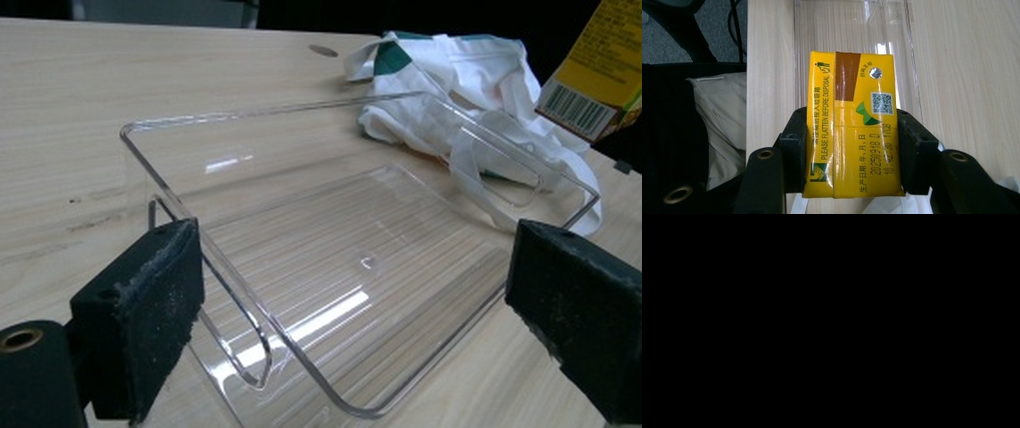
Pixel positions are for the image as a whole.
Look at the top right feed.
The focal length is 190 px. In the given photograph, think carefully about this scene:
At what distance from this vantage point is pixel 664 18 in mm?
360

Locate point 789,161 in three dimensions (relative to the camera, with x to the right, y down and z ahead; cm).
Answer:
(-1.5, 2.0, 7.2)

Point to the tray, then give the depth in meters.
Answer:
(852,27), 0.339 meters

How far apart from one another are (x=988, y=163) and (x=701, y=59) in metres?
0.674

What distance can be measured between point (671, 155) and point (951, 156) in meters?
0.364

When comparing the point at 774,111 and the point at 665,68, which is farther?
the point at 665,68

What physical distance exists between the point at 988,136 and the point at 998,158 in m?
0.038

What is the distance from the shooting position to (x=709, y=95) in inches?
14.69

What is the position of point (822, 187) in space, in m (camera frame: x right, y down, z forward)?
(-0.003, 0.032, 0.077)

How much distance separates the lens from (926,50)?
0.346 m

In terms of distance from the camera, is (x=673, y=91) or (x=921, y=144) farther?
(x=673, y=91)

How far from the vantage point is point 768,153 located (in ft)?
0.221

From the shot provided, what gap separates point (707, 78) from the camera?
39.2 centimetres

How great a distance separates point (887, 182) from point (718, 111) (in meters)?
0.375

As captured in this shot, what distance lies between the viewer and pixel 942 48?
13.80 inches

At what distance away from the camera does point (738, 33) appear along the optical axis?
0.934 metres

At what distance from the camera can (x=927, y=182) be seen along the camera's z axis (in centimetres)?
7.2

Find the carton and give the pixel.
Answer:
(852,125)

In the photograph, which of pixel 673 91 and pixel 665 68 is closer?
pixel 673 91
